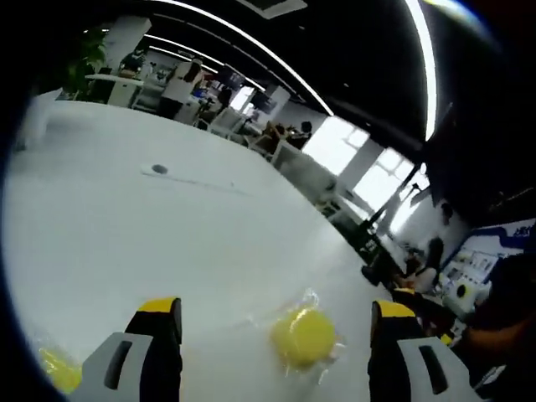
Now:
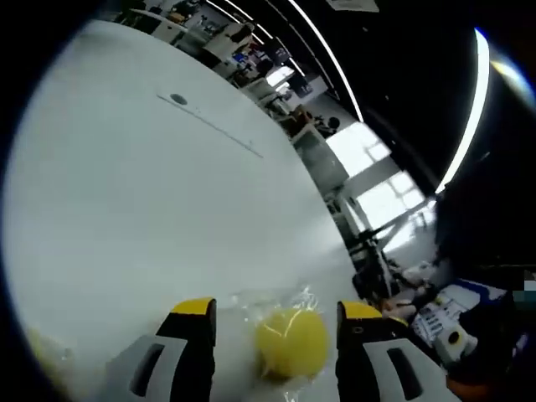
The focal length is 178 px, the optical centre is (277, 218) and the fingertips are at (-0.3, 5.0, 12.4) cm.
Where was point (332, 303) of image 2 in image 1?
[342, 298]
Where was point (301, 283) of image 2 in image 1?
[304, 288]
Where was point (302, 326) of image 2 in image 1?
[305, 321]
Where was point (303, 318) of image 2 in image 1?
[305, 315]
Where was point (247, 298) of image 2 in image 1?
[258, 313]
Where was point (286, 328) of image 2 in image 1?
[291, 325]
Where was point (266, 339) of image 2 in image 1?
[278, 337]
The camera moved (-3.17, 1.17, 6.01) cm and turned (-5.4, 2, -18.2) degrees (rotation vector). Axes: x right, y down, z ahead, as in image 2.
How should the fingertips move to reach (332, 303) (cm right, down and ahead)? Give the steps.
Same point in image 1: (342, 298)
Lens distortion: noticeable, but triangulation still works here
With the camera's turn undone = (342, 298) rotated by (5.4, -2, 18.2) degrees = (309, 292)
Parallax in x = 309 - 332 = -23 px
Pixels from centre = 309 - 277 = 32 px
Depth = (focal length · move right - pixels from centre · move ahead) / parallax = (178 · (-3.17) - 32 · 6.01) / (-23) = (-564.26 - 192.32) / (-23) = -756.58 / (-23) = 32.9 cm
Right of the camera ≈ 11.5 cm
Down from the camera ≈ 17.8 cm
Offset = (right, down, depth) - fingertips = (11.5, 17.8, 32.9) - (-0.3, 5.0, 12.4) = (11.8, 12.8, 20.5) cm
Is that point where the fingertips would close? no
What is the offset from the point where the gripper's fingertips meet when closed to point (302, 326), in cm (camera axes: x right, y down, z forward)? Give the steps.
Same point in image 1: (305, 321)
Lens distortion: too large to triangulate
Estimated depth ≈ 14.8 cm
Right of the camera ≈ 2.5 cm
Down from the camera ≈ 10.4 cm
Offset = (right, down, depth) - fingertips = (2.5, 10.4, 14.8) - (-0.3, 5.0, 12.4) = (2.8, 5.4, 2.4) cm
Is that point where the fingertips would close? no
